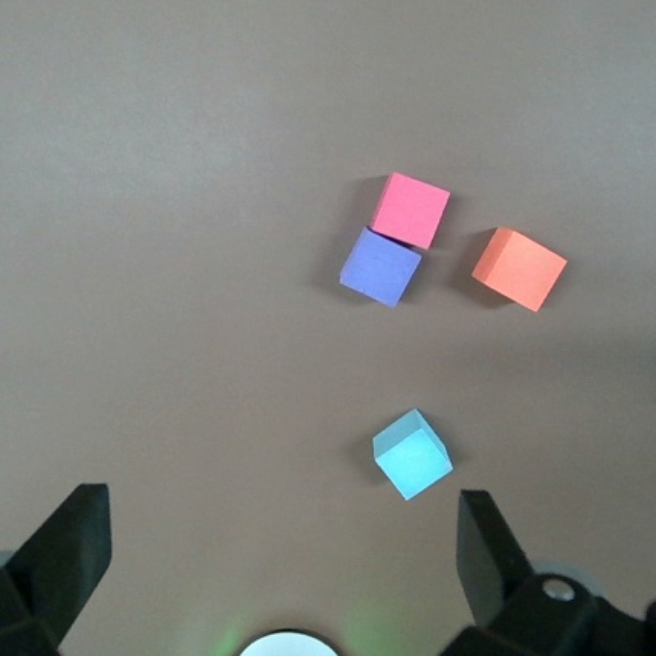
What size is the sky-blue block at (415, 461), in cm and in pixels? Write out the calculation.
True size ≈ 7.6 cm
Endpoints: (390, 426), (432, 484)
Size in the image = √((432 - 390)² + (484 - 426)²) = 72 px
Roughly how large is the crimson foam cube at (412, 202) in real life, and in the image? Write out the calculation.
True size ≈ 6.0 cm
Endpoints: (399, 239), (420, 181)
Size in the image = √((420 - 399)² + (239 - 181)²) = 62 px
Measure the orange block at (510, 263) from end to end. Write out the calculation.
True size ≈ 7.6 cm
Endpoints: (485, 249), (551, 286)
Size in the image = √((551 - 485)² + (286 - 249)²) = 76 px
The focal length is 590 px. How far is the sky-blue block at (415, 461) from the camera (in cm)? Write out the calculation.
Distance = focal length · true size / size in the image = 590 · 7.6 / 72 = 62.3 cm
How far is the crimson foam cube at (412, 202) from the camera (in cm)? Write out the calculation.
Distance = focal length · true size / size in the image = 590 · 6.0 / 62 = 57.1 cm
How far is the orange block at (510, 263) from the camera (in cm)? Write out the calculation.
Distance = focal length · true size / size in the image = 590 · 7.6 / 76 = 59.0 cm
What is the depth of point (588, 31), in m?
0.601
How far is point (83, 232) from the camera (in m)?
0.654
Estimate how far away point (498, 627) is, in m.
0.091
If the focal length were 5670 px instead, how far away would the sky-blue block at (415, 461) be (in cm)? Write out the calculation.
Distance = focal length · true size / size in the image = 5670 · 7.6 / 72 = 598.5 cm
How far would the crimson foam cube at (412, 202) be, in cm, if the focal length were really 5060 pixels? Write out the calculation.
Distance = focal length · true size / size in the image = 5060 · 6.0 / 62 = 489.7 cm
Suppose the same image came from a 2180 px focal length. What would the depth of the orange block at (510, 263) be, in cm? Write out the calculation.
Distance = focal length · true size / size in the image = 2180 · 7.6 / 76 = 218.0 cm
